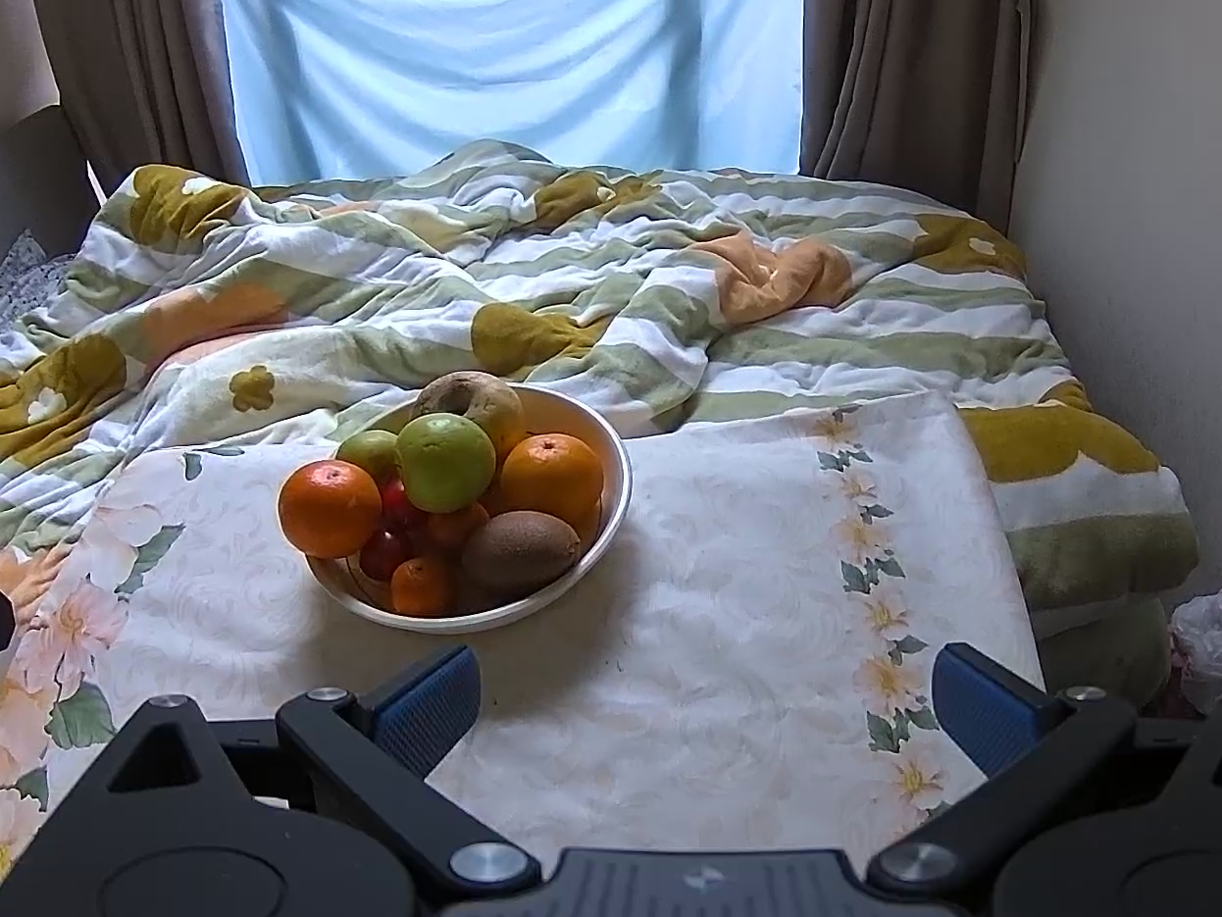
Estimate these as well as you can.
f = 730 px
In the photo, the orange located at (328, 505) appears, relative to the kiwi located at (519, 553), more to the left.
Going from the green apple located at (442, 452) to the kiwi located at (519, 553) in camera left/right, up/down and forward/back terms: 43 millimetres right, 51 millimetres down and 5 millimetres back.
